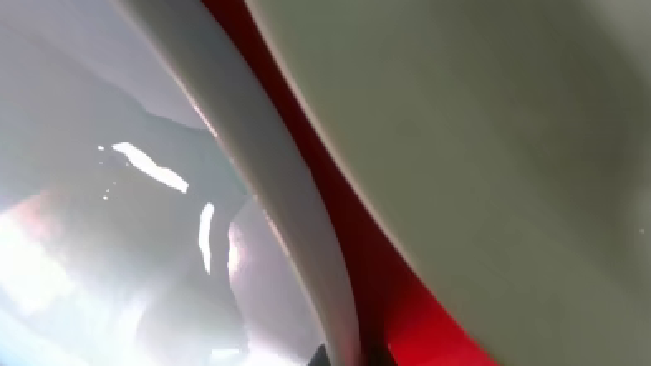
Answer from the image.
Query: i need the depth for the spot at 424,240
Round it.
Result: About 3 inches.
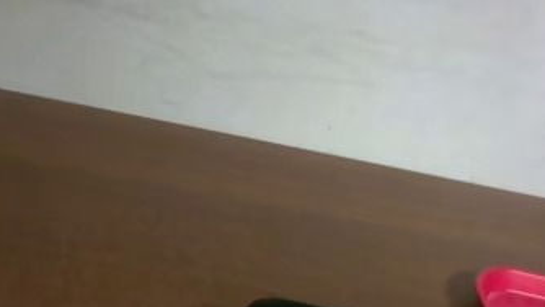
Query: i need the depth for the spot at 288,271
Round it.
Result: About 16 inches.
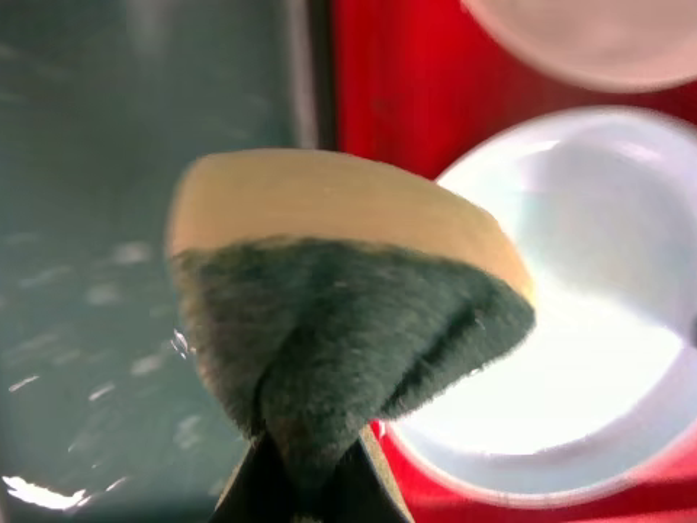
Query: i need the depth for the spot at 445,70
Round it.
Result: About 8 inches.
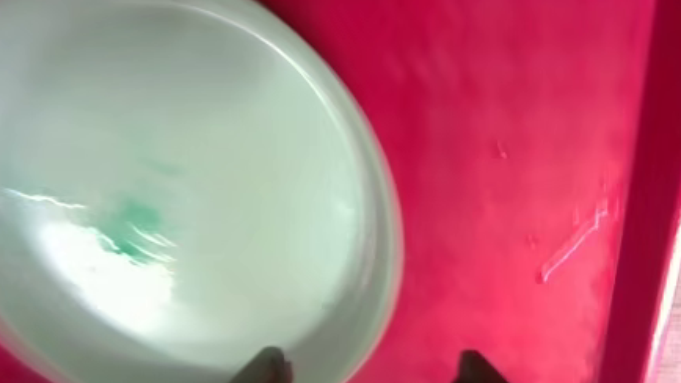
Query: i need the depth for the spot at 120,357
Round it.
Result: About 9 inches.
